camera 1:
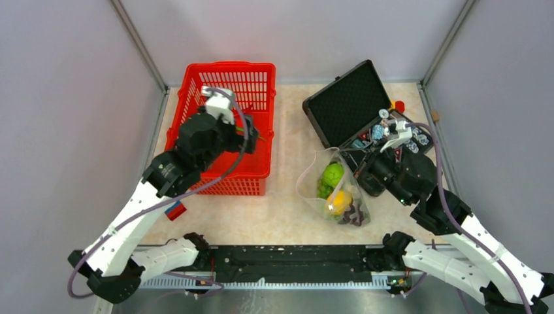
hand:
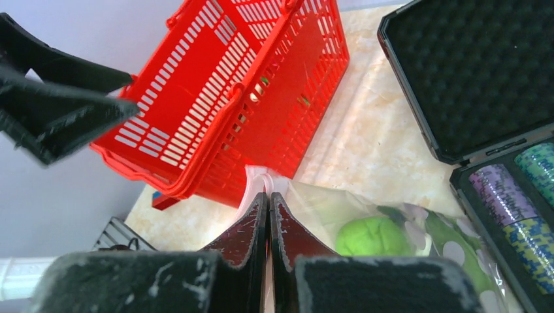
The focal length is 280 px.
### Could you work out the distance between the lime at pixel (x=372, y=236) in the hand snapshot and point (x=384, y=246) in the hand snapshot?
1.2 cm

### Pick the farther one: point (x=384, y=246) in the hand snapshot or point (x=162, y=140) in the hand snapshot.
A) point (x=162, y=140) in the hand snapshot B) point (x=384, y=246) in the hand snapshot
A) point (x=162, y=140) in the hand snapshot

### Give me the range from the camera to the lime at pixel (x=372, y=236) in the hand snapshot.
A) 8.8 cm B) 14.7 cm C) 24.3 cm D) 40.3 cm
C) 24.3 cm

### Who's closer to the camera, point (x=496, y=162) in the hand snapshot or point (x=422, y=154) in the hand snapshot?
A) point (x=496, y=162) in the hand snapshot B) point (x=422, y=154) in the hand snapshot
A) point (x=496, y=162) in the hand snapshot

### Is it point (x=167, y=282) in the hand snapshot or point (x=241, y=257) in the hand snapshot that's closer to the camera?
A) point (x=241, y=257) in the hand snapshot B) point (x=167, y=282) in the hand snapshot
B) point (x=167, y=282) in the hand snapshot

